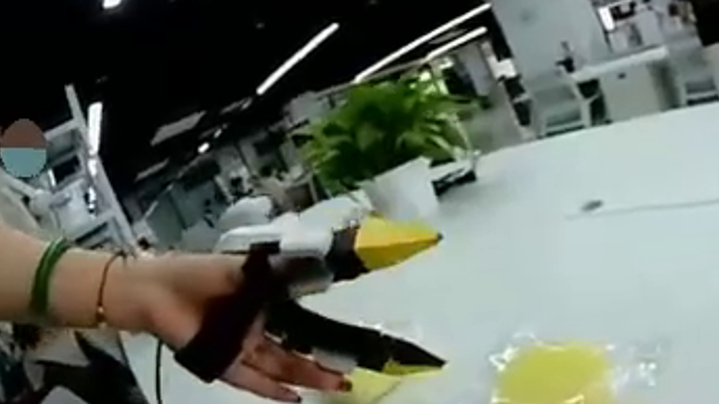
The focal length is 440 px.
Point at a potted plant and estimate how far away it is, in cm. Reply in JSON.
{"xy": [380, 138], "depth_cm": 83.8}
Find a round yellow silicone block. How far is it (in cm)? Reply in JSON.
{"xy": [555, 402], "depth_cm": 24.4}
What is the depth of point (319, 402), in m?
0.439
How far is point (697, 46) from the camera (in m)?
2.238
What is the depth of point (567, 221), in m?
0.597
